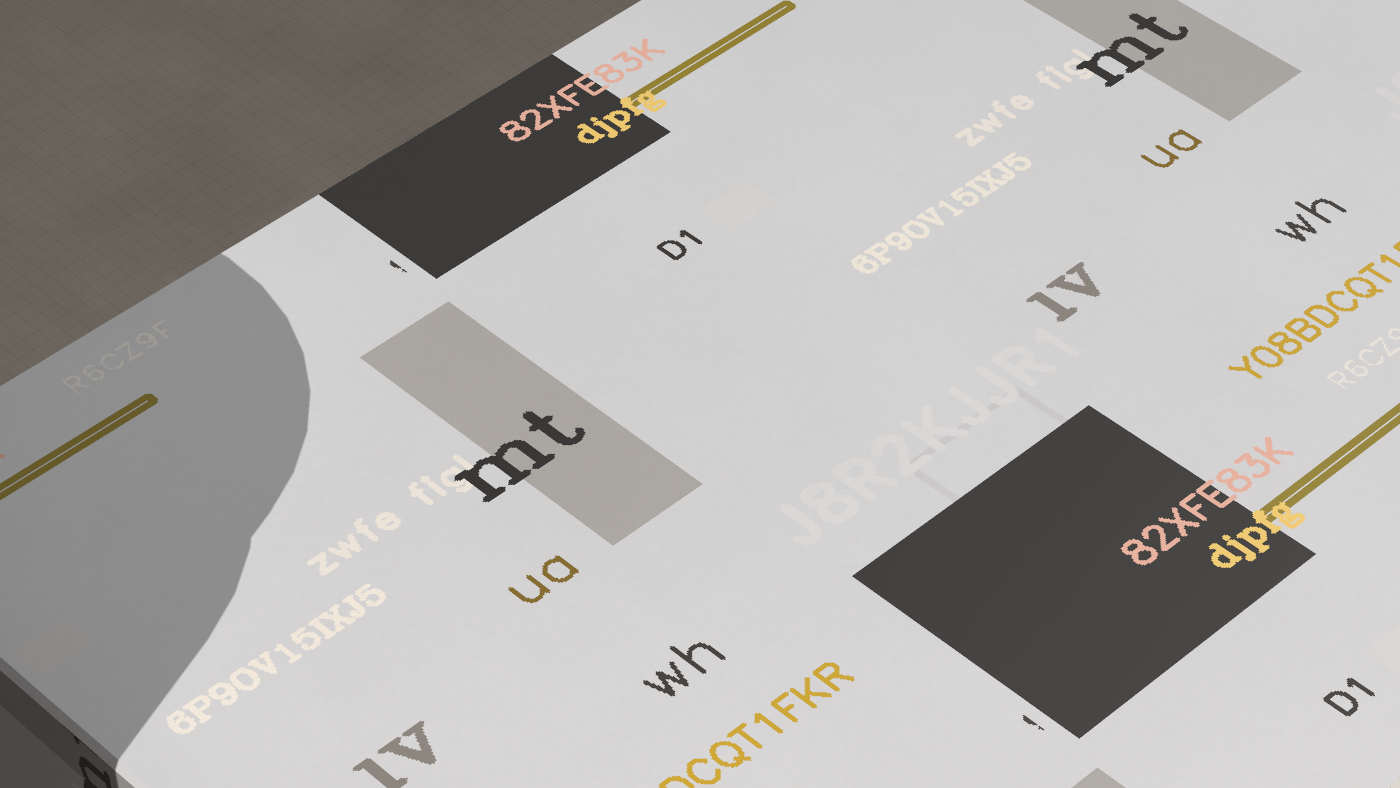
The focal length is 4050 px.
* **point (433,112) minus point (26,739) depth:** 140.7 cm
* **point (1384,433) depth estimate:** 44.9 cm
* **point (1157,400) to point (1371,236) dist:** 3.8 cm
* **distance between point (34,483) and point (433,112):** 140.0 cm
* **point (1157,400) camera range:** 45.4 cm
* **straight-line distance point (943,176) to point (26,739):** 12.9 cm
